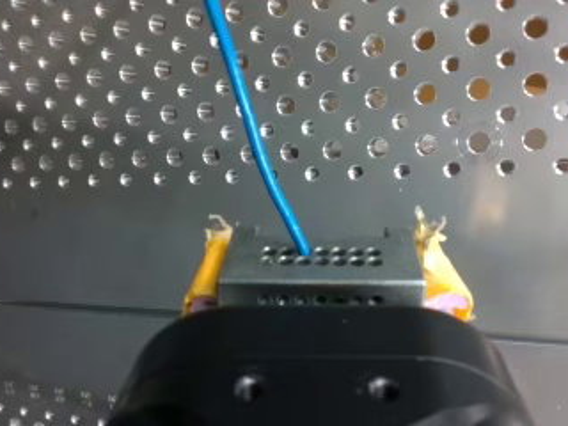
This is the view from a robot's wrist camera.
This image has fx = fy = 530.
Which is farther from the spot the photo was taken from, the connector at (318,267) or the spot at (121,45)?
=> The spot at (121,45) is more distant.
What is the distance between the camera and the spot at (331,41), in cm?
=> Roughly 24.2 centimetres.
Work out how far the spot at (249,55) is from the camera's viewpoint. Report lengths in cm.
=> Close to 25.9 centimetres.
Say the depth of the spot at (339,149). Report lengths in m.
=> Somewhere near 0.253 metres.
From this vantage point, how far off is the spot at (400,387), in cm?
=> Approximately 7.2 centimetres.
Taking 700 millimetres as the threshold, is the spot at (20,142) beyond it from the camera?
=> No
